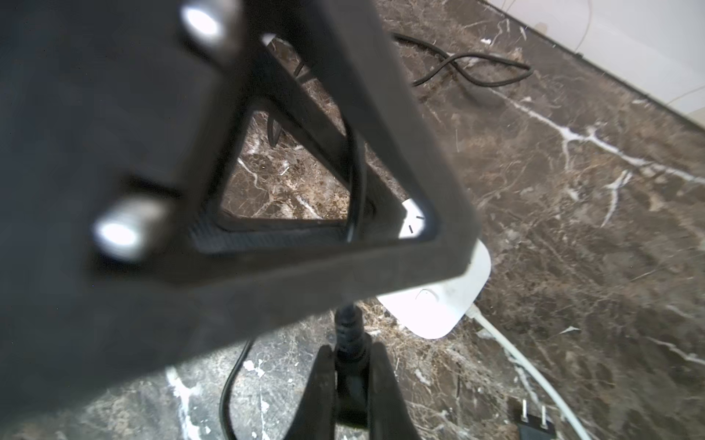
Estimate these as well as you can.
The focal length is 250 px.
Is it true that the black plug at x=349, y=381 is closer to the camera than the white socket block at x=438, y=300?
yes
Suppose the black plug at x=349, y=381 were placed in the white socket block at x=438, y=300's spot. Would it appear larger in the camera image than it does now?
no
